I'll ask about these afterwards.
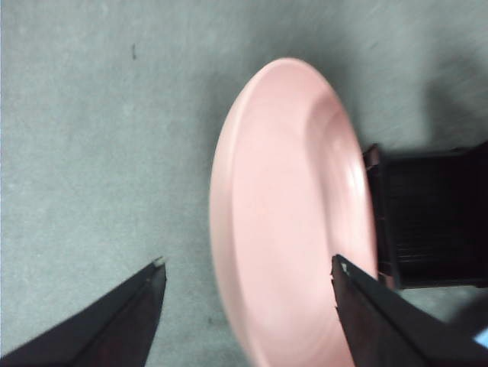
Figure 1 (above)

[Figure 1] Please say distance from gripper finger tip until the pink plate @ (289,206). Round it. Roughly 13 cm.
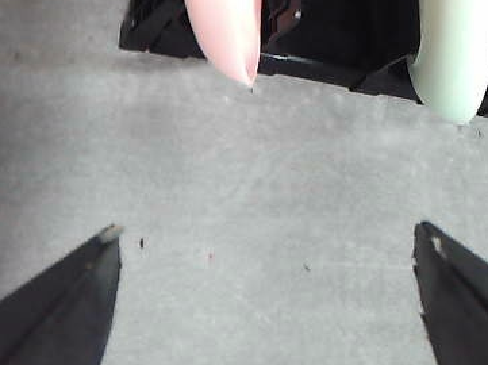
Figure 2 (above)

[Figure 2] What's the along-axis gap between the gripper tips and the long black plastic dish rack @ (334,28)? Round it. Roughly 33 cm.
